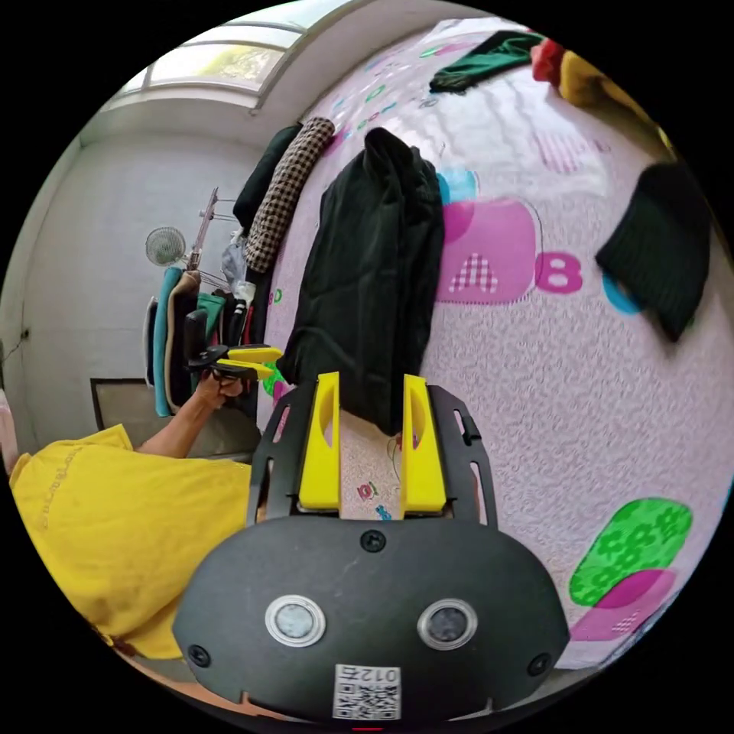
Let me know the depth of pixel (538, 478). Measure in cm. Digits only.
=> 13.3
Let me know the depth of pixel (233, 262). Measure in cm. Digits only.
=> 100.2
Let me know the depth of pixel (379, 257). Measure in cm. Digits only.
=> 21.2
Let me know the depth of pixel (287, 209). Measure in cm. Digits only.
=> 53.2
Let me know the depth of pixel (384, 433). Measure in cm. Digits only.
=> 26.2
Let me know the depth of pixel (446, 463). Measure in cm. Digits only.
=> 7.0
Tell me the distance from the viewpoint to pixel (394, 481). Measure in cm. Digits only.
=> 24.2
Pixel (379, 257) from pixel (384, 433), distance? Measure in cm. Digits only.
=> 20.7
